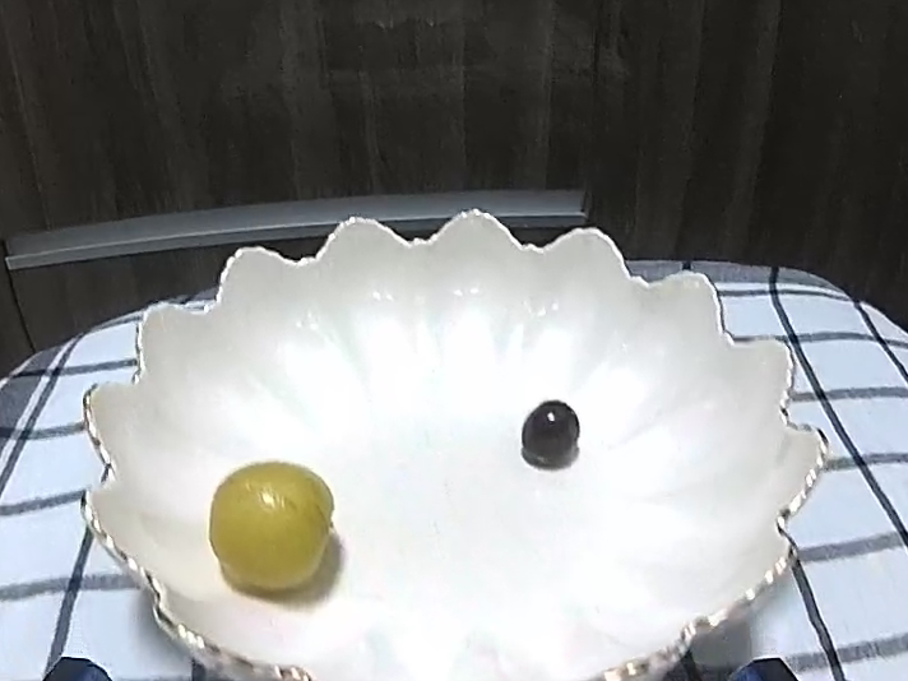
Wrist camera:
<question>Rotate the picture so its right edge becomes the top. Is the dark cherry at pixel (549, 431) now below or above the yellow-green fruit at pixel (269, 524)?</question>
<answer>Above.</answer>
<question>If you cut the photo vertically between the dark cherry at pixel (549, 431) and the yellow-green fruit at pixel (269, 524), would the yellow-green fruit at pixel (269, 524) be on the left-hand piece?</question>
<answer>Yes.</answer>
